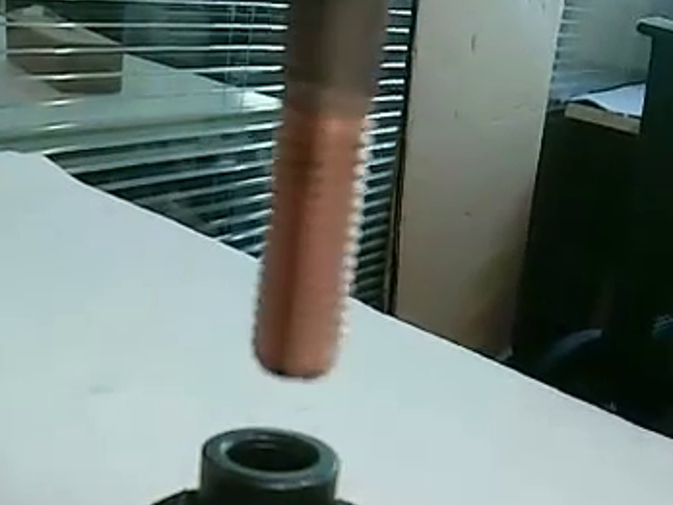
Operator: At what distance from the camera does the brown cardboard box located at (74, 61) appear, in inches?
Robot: About 32.2 in.
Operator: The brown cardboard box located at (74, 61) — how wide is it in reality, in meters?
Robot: About 0.057 m.
